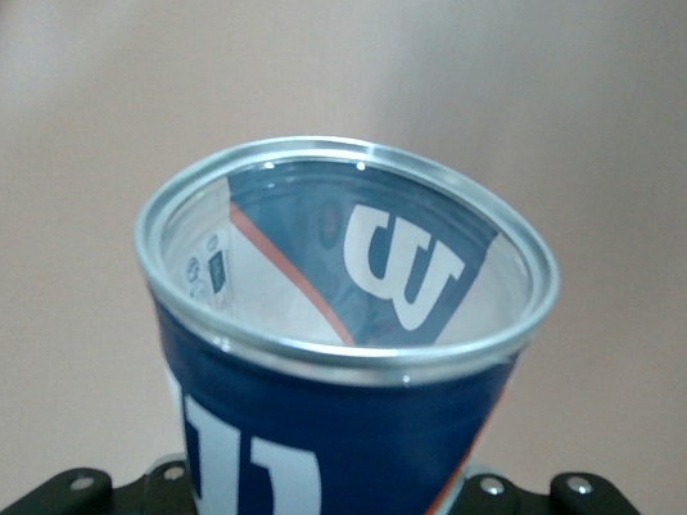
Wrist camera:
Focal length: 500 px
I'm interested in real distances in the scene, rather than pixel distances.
<question>Please give distance of the spot at x=652, y=308 from the spot at x=46, y=71.</question>
<answer>492 mm</answer>
<question>Please give distance of the spot at x=22, y=249 from the spot at x=93, y=298.</question>
<answer>63 mm</answer>
<question>Please give distance of the spot at x=664, y=48 from the spot at x=144, y=310.</question>
<answer>443 mm</answer>
<question>What's the z-distance of the spot at x=676, y=144 from the camera?</question>
<answer>374 mm</answer>
<question>Let me know whether the spot at x=144, y=310 is farther from the camera than 300 mm. (Y/N)</question>
<answer>Y</answer>
